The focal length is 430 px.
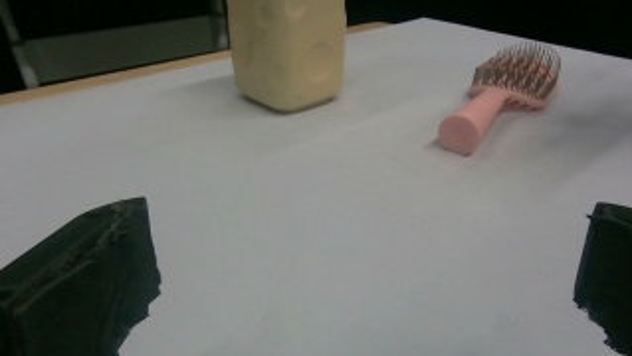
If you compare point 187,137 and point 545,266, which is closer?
point 545,266

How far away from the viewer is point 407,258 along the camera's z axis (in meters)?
0.221

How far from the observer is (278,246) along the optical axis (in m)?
0.229

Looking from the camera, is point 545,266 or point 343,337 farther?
point 545,266

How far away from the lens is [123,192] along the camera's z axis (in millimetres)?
271

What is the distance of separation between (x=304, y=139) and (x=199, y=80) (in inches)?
7.10

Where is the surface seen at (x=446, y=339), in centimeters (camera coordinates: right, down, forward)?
(5.5, 6.8, 17.7)

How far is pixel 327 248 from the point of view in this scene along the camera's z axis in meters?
0.228

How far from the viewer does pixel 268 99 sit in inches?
14.85

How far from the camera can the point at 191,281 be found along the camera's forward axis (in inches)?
8.08

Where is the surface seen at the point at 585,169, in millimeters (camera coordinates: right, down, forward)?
(193, -6, 302)

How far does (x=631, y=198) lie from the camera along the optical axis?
271 millimetres

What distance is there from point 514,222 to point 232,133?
0.217m

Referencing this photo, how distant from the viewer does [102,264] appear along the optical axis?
0.072 meters

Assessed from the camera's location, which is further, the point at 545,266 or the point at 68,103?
the point at 68,103

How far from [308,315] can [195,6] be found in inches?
75.11

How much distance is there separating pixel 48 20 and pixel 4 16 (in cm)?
14.0

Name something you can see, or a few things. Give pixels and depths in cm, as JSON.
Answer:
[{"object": "brush", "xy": [502, 91], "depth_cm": 37.6}, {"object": "cup", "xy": [288, 30], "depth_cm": 34.0}]
